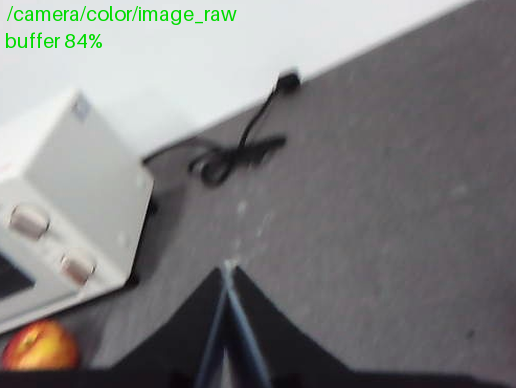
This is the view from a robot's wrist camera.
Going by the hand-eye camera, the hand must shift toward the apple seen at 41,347 down.
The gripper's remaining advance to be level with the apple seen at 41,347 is 27.0 cm.
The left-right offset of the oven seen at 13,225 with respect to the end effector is 21.4 cm to the left.
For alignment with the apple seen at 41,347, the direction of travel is left.
